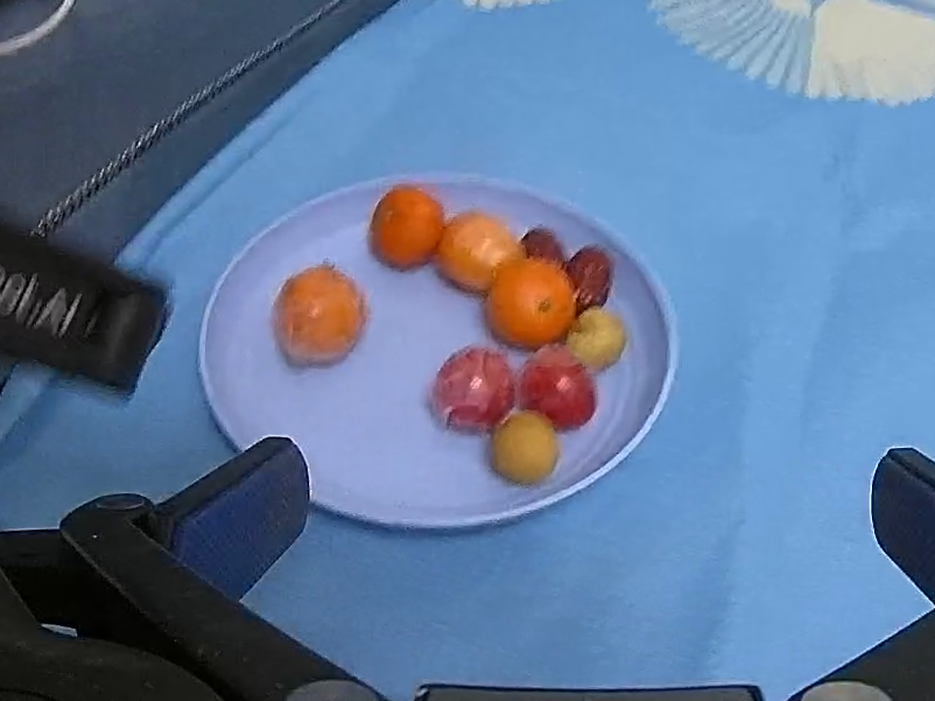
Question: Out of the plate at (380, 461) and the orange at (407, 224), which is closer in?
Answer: the plate

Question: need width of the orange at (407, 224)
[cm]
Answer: 3.5 centimeters

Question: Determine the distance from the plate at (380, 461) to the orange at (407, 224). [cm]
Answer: 11.8 centimeters

